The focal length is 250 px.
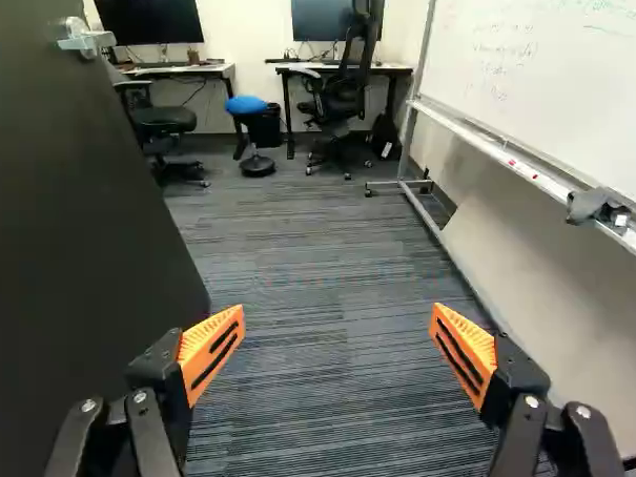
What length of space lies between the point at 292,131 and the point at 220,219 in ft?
5.86

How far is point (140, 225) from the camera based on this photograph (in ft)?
2.31

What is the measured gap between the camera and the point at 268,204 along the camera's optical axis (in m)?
1.95

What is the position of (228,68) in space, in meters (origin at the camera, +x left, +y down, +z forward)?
(0.799, -1.524, 2.385)

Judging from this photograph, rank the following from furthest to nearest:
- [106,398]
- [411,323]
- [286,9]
[286,9] → [411,323] → [106,398]

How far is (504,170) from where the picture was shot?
112.4cm

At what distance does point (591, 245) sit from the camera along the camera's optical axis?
2.397ft

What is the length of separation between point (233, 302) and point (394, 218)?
119.6cm

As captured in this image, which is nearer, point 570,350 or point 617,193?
point 617,193

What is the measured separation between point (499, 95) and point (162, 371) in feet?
4.19

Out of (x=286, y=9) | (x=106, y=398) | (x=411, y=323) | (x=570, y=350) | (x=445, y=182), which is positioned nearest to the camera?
(x=106, y=398)

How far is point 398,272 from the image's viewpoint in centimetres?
135.4

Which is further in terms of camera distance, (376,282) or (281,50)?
(281,50)

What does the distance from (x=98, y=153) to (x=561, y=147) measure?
1.22 m

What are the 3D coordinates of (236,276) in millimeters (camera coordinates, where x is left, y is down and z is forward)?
(440, 207, 1357)

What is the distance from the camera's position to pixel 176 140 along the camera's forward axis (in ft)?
6.42

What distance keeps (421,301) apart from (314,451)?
2.567 feet

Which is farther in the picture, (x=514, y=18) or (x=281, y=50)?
(x=281, y=50)

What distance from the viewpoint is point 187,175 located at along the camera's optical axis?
2281 millimetres

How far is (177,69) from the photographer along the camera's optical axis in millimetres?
2220

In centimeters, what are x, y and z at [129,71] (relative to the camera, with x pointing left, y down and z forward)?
(155.1, -137.4, 220.3)

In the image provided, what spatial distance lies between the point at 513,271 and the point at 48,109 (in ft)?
4.83

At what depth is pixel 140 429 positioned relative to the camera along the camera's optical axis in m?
0.09
